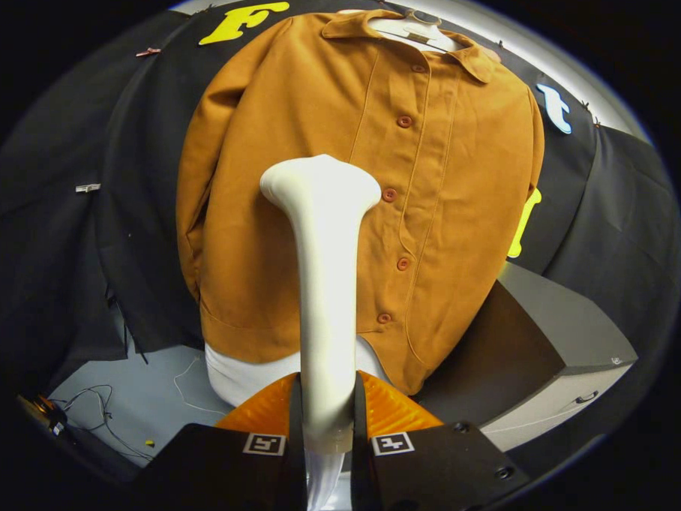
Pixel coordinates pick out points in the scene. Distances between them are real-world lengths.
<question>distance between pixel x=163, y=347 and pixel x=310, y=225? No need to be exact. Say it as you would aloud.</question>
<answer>one hundred forty centimetres</answer>
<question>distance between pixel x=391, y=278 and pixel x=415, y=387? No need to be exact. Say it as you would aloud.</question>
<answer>twenty centimetres</answer>
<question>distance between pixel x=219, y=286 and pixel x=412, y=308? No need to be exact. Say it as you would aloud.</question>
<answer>twenty-three centimetres</answer>
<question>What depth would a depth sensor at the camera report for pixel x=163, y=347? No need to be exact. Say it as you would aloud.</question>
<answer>ninety-nine centimetres</answer>
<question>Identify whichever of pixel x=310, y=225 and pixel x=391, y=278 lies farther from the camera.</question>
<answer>pixel x=391, y=278</answer>
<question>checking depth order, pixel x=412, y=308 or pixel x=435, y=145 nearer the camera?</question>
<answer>pixel x=435, y=145</answer>
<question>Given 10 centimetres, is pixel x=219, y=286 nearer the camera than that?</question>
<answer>no</answer>
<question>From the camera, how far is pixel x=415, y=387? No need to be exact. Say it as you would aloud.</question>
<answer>twenty-nine centimetres</answer>
